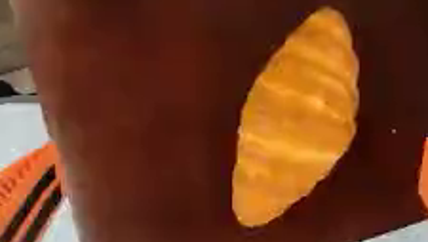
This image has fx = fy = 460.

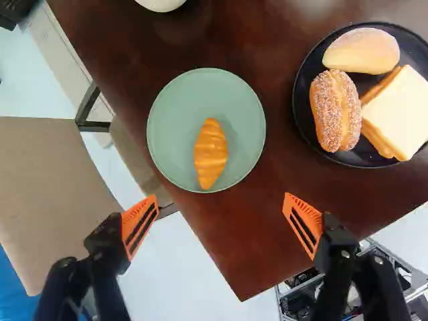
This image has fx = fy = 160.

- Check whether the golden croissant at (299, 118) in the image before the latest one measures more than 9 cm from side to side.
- No
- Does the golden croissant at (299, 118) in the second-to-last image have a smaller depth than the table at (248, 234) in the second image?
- Yes
